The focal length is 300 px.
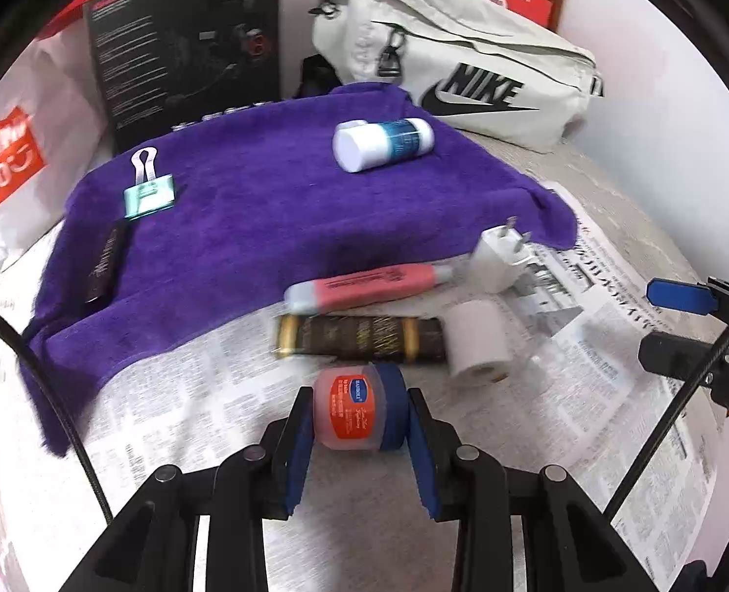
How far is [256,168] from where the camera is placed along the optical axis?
22.1 cm

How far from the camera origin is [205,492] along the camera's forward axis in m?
0.059

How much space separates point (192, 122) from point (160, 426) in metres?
0.322

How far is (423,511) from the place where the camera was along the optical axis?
97 mm

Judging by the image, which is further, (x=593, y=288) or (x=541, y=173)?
(x=541, y=173)

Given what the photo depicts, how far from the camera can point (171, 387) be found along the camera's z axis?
0.393 feet

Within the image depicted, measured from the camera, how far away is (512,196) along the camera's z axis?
0.556 feet

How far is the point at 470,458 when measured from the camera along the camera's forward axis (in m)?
0.070

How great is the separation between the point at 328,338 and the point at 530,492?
3.98 inches

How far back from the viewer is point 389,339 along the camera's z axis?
5.27 inches

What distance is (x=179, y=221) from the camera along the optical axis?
180mm

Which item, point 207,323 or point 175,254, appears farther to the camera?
point 175,254

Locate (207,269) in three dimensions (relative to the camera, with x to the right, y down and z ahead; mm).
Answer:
(-68, -13, 117)

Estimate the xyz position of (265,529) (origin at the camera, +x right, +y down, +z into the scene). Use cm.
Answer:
(-4.0, 9.2, 8.9)

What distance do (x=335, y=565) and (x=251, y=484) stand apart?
0.064m

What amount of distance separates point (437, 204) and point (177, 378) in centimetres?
16.0

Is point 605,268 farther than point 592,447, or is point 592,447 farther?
point 605,268

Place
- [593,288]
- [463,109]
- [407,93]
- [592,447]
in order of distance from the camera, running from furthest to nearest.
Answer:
[463,109] > [407,93] > [593,288] > [592,447]

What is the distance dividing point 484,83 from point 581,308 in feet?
0.844

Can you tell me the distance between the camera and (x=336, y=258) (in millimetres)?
142

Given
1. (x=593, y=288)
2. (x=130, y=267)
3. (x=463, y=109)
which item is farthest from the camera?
(x=463, y=109)

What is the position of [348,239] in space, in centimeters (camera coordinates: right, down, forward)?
(-0.7, -2.6, 13.7)

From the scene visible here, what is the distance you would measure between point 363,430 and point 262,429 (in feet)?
0.155
